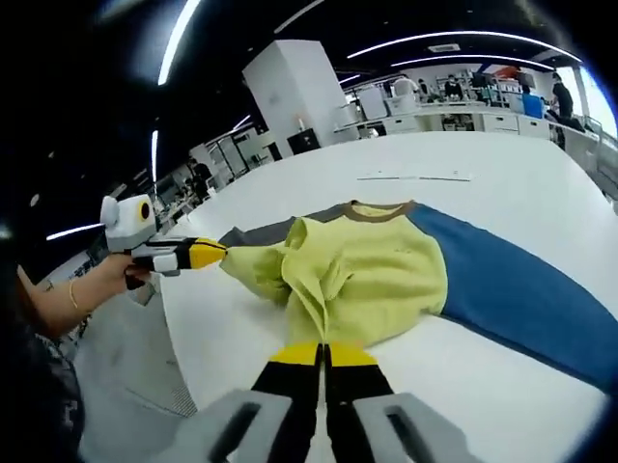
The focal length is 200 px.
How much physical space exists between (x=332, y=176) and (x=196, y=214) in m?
1.035

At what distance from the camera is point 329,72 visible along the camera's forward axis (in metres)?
2.430

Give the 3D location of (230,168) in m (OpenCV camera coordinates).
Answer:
(-2.531, -2.240, 5.135)

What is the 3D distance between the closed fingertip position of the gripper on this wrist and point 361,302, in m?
0.084

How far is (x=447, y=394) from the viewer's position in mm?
104

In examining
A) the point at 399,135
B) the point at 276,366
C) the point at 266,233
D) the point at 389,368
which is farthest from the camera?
the point at 399,135

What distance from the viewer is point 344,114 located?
7.337ft

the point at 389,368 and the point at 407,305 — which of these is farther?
the point at 407,305

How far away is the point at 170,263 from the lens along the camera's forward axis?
0.198 meters

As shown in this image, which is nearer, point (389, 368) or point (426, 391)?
point (426, 391)

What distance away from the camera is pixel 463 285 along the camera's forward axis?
0.174 m

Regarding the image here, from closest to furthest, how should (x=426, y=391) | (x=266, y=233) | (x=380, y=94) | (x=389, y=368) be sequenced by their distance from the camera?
1. (x=426, y=391)
2. (x=389, y=368)
3. (x=266, y=233)
4. (x=380, y=94)

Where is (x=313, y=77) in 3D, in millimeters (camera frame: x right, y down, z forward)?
(-82, -2517, 2260)

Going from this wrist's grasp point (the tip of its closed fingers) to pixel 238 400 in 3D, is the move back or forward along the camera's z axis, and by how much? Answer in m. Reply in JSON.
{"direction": "back", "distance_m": 0.078}

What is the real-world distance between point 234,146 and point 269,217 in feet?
18.415

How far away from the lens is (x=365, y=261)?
0.242 m

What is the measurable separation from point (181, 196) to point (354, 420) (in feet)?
19.800

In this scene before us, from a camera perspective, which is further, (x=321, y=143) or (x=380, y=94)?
(x=321, y=143)

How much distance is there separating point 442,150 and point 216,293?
69.7 cm

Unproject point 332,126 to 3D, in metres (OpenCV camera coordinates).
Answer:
(0.201, -1.740, 2.590)

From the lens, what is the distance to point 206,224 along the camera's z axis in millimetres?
818

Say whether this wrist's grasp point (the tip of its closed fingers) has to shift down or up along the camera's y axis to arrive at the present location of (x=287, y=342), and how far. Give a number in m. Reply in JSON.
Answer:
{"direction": "down", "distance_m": 0.054}

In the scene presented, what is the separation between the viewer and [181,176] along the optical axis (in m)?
4.511

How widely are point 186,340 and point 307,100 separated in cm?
295.9

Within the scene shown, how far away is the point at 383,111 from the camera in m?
1.893

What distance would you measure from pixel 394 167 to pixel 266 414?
0.567 m

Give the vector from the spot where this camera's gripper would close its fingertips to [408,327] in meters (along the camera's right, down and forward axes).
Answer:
(0.075, 0.022, 0.043)
